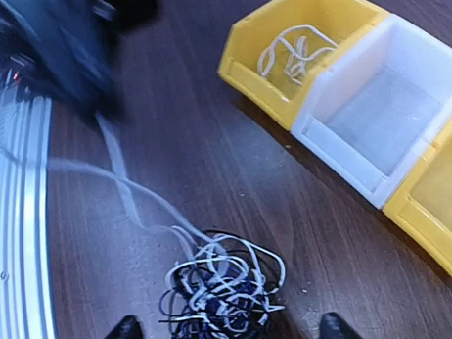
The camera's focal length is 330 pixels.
Would the gripper be moving away from the white plastic bin seen at x=374, y=111 if it traveled left? True or false? True
Advancing 10 cm: do the gripper fingertips stop short of the white plastic bin seen at x=374, y=111? True or false? True
